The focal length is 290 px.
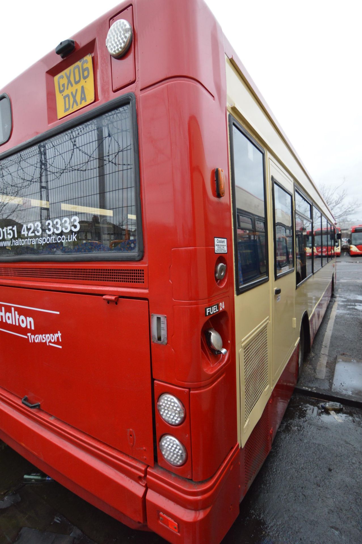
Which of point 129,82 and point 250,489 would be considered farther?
point 250,489

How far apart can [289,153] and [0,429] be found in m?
3.73

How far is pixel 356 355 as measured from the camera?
508 centimetres

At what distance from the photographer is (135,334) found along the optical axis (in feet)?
4.97

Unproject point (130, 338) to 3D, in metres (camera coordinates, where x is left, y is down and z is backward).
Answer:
(0.26, 0.35, -1.53)

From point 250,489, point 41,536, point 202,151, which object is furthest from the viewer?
point 250,489

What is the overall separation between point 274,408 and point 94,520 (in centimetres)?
164

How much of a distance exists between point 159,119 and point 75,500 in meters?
2.73

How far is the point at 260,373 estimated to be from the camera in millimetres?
2152

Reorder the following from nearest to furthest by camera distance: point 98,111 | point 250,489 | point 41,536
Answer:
1. point 98,111
2. point 41,536
3. point 250,489

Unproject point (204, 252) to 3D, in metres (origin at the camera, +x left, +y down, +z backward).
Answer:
(-0.11, -0.09, -1.33)

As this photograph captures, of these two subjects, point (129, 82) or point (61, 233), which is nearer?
point (129, 82)

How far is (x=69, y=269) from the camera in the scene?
70.6 inches

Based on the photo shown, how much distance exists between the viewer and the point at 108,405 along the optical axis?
5.47 ft

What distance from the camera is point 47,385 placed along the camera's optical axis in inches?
79.0

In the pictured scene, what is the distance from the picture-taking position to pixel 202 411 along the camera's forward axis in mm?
1368

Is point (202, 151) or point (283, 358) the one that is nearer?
point (202, 151)

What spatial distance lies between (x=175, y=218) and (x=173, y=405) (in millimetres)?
882

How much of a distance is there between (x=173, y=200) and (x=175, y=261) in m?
0.27

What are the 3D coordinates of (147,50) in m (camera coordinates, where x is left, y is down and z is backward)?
(0.15, -1.01, -1.34)

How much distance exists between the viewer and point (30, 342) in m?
2.10

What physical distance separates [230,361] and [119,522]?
156cm

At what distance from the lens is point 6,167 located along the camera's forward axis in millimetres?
2172
